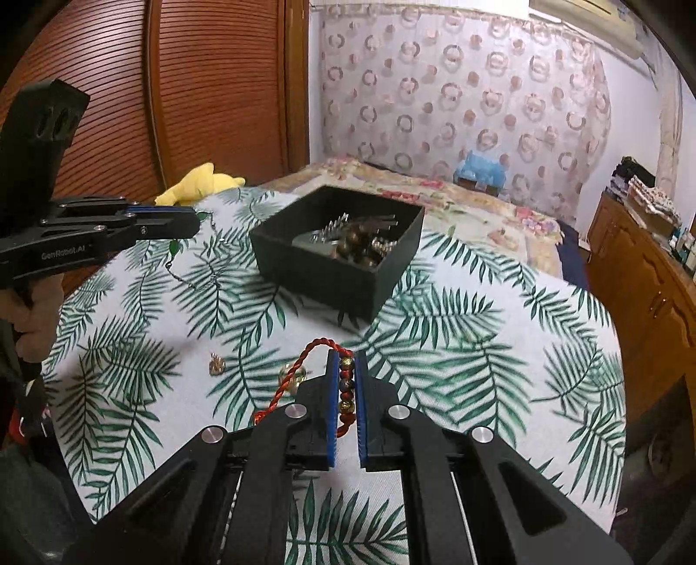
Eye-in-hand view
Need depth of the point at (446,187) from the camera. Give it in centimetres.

124.0 centimetres

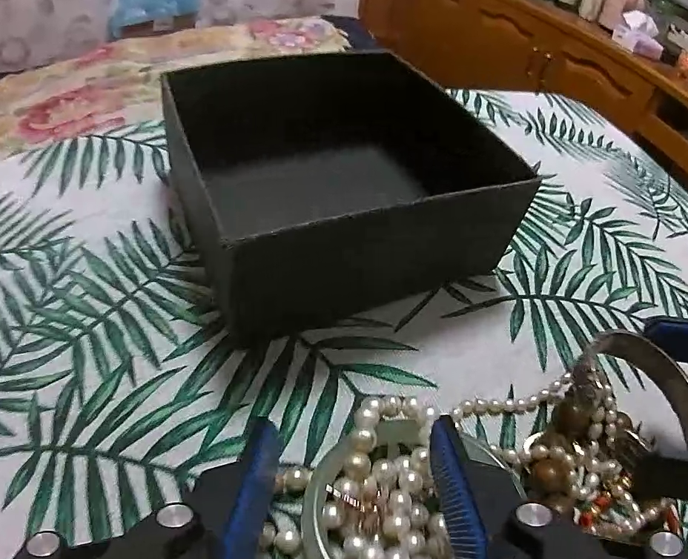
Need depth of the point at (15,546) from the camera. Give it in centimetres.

10.1 centimetres

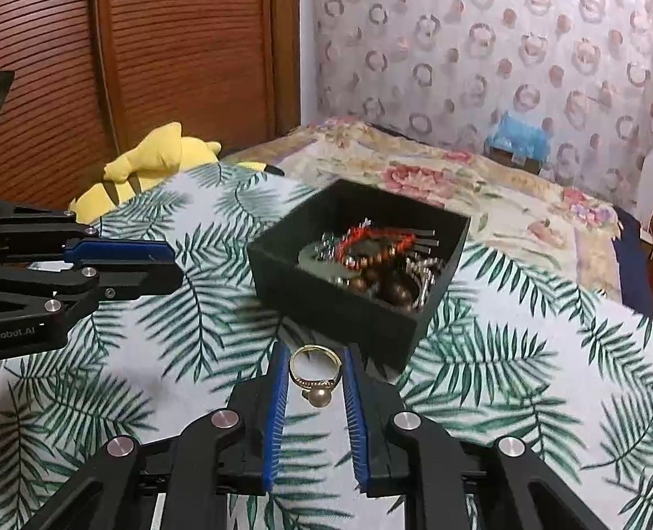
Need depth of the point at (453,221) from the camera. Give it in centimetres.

26.9 centimetres

